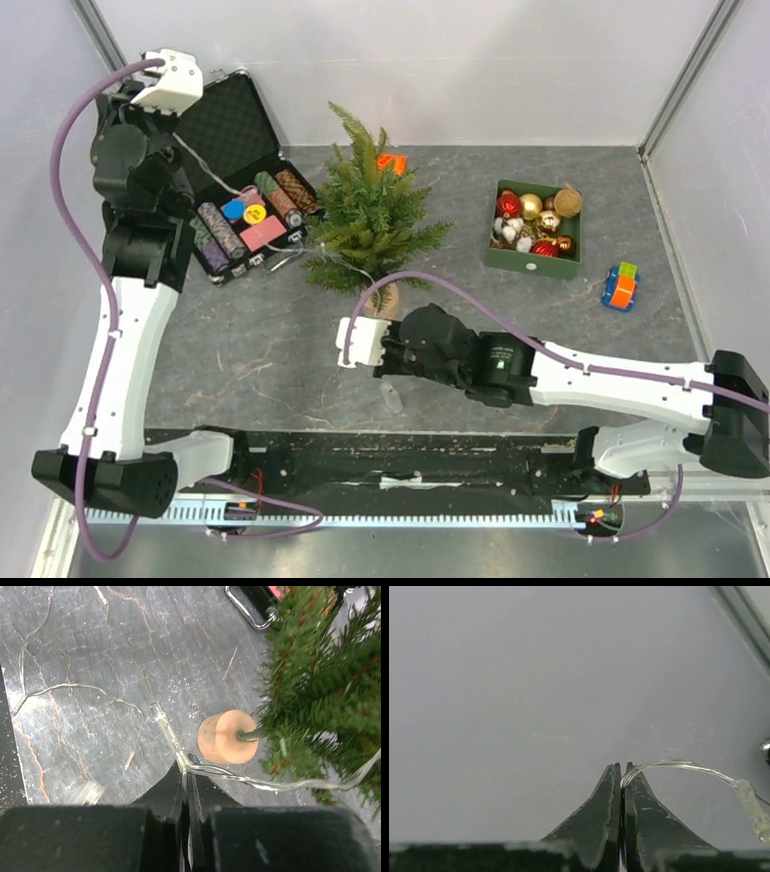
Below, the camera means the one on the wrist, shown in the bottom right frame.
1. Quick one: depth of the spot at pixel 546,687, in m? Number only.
0.392
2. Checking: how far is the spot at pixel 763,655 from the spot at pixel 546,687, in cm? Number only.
36.7
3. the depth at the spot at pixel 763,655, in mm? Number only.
564
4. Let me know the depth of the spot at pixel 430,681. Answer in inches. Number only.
13.4
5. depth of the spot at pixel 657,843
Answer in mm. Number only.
78
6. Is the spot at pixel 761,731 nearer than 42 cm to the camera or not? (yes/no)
no
